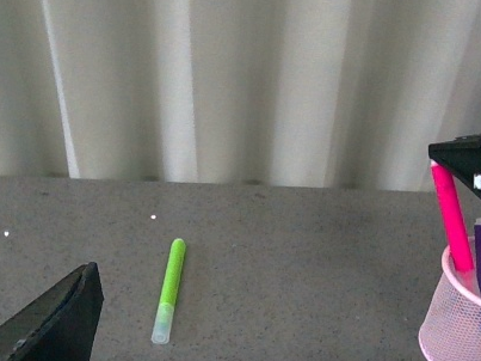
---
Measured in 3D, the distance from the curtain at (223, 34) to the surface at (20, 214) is 32.8 centimeters.
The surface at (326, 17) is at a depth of 53.0 centimeters.
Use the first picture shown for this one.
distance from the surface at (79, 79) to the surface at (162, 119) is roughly 11.6 centimeters
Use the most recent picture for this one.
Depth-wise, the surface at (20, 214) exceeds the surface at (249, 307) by 11.7 centimeters.
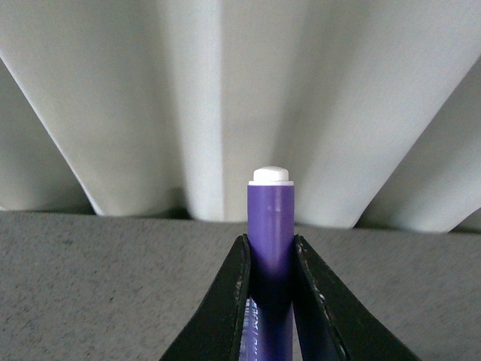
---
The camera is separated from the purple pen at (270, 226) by 8.9 centimeters.
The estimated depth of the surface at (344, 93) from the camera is 24.4 centimeters.
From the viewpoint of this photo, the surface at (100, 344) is 30.3 centimeters away.
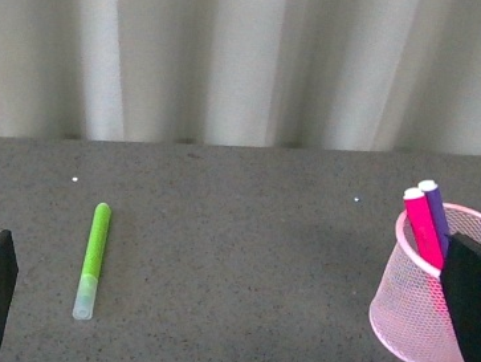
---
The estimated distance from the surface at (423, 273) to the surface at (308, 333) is 10.9 centimeters.
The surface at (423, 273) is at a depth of 38.7 centimeters.
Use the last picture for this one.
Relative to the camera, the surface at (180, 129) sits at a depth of 67.5 centimeters.
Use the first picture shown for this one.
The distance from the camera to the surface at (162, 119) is 63.4 centimeters.
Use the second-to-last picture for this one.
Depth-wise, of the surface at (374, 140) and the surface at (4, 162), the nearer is the surface at (374, 140).
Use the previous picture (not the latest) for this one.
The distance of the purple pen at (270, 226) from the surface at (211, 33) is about 14.8 centimeters.
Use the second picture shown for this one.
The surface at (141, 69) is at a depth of 25.2 centimeters.
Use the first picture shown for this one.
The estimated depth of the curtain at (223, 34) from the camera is 55.1 centimeters.
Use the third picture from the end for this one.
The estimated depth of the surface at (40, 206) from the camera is 59.9 centimeters.
